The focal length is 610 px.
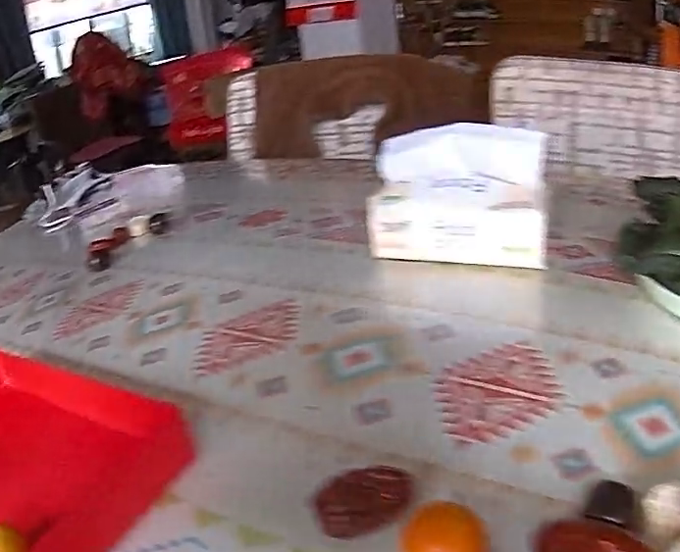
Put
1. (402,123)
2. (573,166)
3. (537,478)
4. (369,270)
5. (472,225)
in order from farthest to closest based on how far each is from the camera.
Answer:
(402,123)
(573,166)
(369,270)
(472,225)
(537,478)

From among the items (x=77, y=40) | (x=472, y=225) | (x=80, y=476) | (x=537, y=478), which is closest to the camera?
(x=537, y=478)

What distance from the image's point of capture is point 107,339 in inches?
18.26

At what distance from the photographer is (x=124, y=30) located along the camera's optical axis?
624.3 centimetres

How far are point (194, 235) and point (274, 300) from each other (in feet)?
0.72

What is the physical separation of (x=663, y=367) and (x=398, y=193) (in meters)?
0.25

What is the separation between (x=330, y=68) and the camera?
1032mm

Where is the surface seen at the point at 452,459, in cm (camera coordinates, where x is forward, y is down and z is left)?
(28.3, 9.0, -5.6)

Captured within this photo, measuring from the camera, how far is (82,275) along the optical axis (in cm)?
61.7

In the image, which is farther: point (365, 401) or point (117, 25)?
point (117, 25)

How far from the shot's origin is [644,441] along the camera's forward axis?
0.892ft

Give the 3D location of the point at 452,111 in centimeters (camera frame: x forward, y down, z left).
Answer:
(96.2, -27.9, -17.6)

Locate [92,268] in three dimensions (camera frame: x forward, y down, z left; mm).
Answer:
(611, -20, 263)

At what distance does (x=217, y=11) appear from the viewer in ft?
22.82

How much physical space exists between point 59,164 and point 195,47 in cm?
421.6

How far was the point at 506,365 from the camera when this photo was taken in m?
0.35

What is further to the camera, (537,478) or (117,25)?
(117,25)

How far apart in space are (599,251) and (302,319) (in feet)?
0.84

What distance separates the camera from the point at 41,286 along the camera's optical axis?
613mm

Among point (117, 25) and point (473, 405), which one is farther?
point (117, 25)

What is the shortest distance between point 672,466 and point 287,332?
0.27 meters

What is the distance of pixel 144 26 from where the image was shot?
6515mm

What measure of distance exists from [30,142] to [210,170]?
123.54 inches
